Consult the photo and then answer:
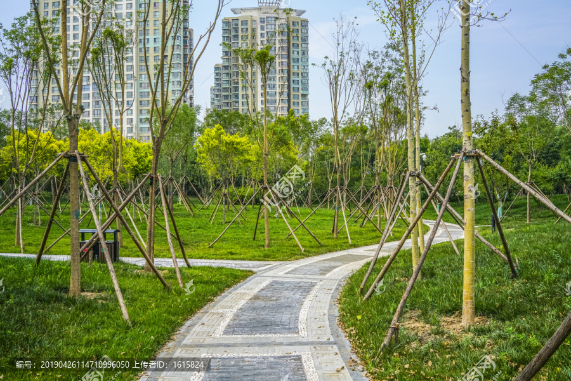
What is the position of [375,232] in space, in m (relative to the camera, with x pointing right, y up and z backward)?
(4.60, -2.15, -20.14)

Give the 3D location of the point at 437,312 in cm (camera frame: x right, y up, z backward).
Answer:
(216, -173, -564)

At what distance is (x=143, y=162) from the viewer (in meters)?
33.8

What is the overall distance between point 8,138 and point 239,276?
20860 millimetres

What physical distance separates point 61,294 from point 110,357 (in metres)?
2.35

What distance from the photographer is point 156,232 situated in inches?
747

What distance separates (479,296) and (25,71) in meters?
15.8

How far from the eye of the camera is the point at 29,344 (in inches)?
181

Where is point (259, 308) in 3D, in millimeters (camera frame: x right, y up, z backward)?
(-470, -2100, -7066)

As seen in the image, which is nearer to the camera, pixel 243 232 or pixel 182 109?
pixel 243 232

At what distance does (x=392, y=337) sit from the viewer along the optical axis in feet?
15.7

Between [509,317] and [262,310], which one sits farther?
[262,310]

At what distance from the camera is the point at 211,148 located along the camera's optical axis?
29.2 m

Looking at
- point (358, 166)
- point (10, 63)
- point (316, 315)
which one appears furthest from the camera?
point (358, 166)

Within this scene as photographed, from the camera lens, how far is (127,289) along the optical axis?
718 centimetres

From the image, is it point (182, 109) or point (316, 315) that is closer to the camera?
point (316, 315)

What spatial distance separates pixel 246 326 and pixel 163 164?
39.6 metres

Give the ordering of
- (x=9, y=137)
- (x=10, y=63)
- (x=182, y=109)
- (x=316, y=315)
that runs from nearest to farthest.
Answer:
(x=316, y=315)
(x=10, y=63)
(x=9, y=137)
(x=182, y=109)

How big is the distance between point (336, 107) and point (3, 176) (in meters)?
30.0

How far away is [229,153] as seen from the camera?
95.2 feet

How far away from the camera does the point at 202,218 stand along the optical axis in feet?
78.6

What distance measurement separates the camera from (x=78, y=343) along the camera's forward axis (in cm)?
478

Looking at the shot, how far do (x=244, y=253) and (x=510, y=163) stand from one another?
16800mm
